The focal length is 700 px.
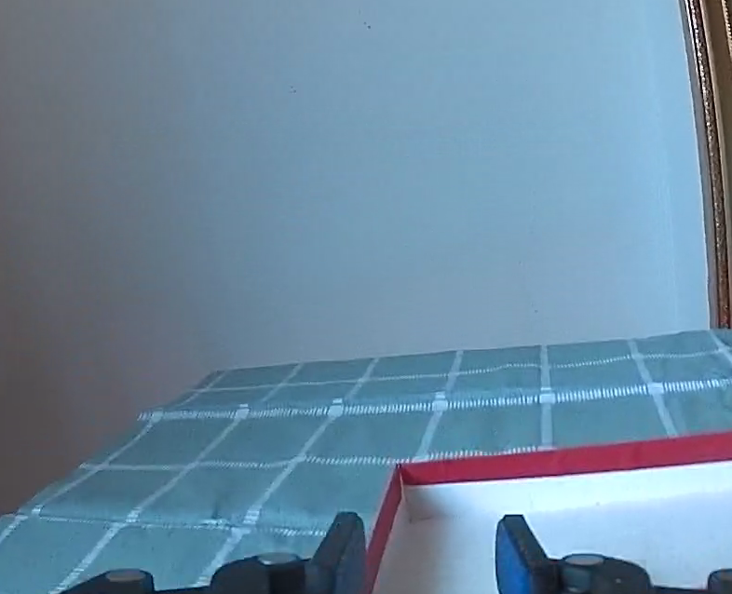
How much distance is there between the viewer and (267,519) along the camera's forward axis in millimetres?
410

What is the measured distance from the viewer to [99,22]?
88.6 centimetres

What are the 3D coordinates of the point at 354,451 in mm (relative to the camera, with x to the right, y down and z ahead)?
(-9, 114, 509)

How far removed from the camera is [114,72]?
896mm

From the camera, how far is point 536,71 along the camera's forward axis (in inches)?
34.90

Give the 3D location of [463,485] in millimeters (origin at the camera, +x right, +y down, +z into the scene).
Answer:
(53, 105, 374)

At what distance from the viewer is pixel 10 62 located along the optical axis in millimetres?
883

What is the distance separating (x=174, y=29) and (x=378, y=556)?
813mm

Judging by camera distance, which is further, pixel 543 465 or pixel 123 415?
pixel 123 415

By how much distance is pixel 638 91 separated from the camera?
0.877 meters

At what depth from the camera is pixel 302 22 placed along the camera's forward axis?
0.892 m

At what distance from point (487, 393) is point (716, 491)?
0.261m

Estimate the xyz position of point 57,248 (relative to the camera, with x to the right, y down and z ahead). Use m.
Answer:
(-0.440, -0.076, 0.921)

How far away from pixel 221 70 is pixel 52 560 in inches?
27.52

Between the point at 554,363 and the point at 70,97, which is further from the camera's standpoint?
the point at 70,97

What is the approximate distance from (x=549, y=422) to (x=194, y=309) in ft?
1.899

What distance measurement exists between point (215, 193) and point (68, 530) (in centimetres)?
57.9

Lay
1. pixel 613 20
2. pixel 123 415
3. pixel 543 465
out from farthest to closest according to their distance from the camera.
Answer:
pixel 123 415 → pixel 613 20 → pixel 543 465

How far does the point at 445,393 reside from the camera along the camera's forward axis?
0.597 metres

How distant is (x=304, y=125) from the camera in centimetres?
91.0

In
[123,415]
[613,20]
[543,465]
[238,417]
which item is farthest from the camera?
[123,415]

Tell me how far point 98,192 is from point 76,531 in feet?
1.999

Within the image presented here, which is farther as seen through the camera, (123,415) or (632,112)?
(123,415)
